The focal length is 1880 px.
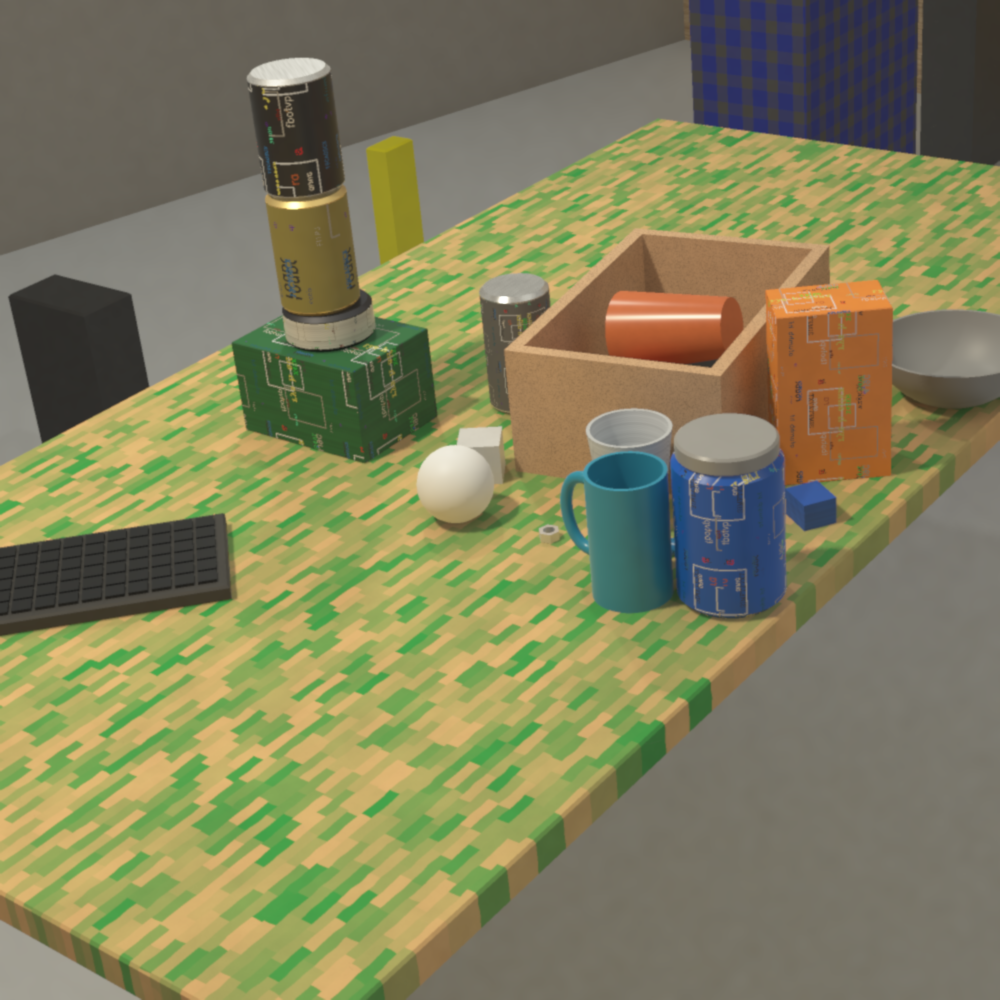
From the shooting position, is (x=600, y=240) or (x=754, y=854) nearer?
(x=600, y=240)

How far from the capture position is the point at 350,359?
1.723 m

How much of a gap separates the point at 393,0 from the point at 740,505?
4.061 m

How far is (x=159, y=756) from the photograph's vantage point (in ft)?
4.477

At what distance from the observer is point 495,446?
166.6cm

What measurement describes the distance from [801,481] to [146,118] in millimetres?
3557

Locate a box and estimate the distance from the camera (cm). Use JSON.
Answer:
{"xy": [831, 380], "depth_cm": 158.8}

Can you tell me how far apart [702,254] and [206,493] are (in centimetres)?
53.6

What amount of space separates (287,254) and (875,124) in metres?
1.723

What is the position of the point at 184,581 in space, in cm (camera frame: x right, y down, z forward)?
(-25.9, 6.7, 154.8)

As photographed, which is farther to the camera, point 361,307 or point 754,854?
point 754,854

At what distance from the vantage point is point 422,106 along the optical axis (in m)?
5.372

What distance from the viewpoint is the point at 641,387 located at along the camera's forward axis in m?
1.601

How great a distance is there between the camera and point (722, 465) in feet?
4.563

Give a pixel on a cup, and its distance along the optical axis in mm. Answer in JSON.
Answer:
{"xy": [671, 326], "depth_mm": 1679}

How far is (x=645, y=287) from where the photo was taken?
6.197 ft

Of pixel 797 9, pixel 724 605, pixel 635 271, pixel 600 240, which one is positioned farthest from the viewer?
pixel 797 9

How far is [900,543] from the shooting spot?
3.124m

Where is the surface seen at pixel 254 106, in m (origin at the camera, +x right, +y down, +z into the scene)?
(-0.215, -0.345, 1.652)
